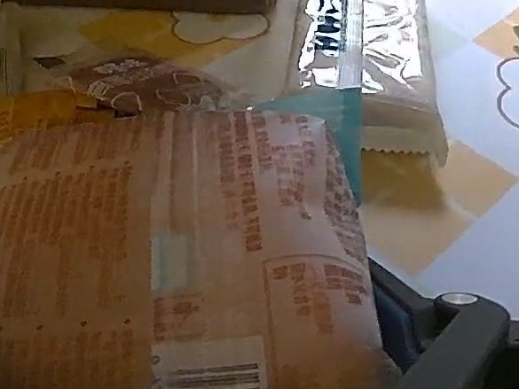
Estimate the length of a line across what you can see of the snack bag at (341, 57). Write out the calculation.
Physical size ≈ 4.7 cm
Endpoints: (291, 54), (432, 63)
Apparent size = √((432 - 291)² + (63 - 54)²) = 141 px
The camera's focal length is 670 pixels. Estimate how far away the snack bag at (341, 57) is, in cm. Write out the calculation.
Depth = focal length × physical size / apparent size = 670 × 4.7 / 141 = 22.3 cm
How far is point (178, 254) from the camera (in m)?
0.11
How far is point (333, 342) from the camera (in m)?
0.10
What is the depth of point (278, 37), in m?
0.25
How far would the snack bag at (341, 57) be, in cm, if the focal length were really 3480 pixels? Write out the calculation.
Depth = focal length × physical size / apparent size = 3480 × 4.7 / 141 = 116.0 cm
